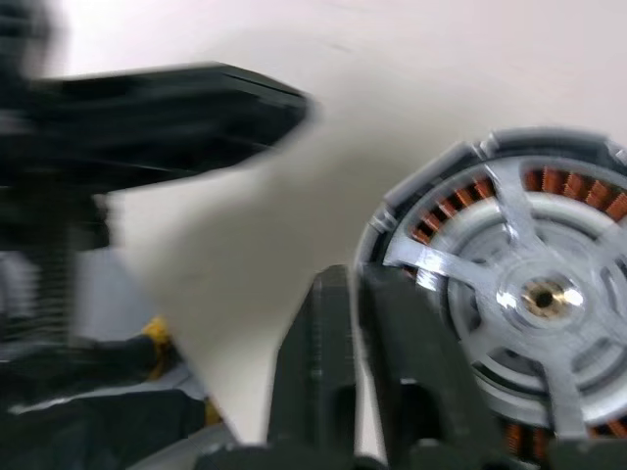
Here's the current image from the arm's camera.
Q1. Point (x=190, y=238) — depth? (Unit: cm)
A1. approx. 17.9 cm

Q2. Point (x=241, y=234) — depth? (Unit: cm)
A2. approx. 16.9 cm

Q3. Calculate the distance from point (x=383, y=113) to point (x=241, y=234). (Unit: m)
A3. approx. 0.079 m

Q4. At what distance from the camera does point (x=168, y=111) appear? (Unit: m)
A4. approx. 0.107 m

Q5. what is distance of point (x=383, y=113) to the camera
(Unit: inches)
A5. approx. 6.2 in

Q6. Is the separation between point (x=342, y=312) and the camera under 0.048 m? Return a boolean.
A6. false

